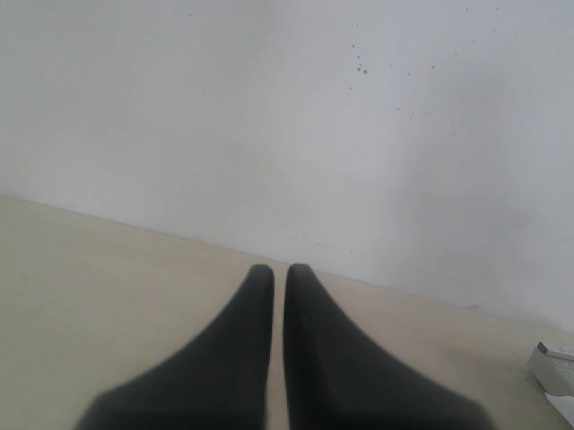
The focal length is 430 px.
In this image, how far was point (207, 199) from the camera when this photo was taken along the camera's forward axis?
0.683 metres

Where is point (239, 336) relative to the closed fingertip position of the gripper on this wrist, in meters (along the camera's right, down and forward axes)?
(-0.007, -0.003, -0.043)

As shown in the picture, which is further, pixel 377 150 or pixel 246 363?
pixel 377 150

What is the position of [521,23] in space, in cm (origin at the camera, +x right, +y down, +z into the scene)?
(32.6, -23.3, 59.0)

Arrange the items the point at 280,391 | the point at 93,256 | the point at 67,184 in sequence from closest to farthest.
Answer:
the point at 280,391
the point at 93,256
the point at 67,184

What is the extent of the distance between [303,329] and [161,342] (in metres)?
0.422

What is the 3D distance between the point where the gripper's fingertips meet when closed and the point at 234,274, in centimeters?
52.6

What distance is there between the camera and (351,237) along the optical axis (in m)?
0.693

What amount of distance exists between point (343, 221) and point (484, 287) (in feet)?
0.846

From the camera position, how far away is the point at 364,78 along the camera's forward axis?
2.030ft

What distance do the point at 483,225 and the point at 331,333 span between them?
67.3 cm

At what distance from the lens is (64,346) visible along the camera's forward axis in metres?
0.426

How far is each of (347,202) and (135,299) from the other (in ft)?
1.110

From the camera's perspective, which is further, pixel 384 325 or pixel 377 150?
pixel 377 150

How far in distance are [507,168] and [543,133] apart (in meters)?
0.068

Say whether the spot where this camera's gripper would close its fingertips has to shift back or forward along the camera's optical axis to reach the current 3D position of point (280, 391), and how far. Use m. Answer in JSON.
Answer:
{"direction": "forward", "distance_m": 0.317}

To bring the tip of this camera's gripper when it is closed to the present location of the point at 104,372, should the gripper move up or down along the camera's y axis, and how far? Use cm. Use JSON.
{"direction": "down", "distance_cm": 13.7}

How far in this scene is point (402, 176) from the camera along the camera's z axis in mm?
660

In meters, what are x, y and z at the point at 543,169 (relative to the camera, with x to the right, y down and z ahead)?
(0.391, -0.039, 0.648)

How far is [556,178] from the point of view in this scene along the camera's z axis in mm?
651

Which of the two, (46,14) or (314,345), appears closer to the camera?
(314,345)

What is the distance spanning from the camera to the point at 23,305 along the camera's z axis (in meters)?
0.465

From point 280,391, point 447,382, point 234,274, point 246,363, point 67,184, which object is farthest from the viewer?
point 67,184

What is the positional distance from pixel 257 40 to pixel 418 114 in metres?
0.254

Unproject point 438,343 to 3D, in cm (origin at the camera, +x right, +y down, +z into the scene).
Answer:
(21.6, 20.3, 59.8)

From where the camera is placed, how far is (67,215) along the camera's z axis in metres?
0.688

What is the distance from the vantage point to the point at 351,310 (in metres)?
0.624
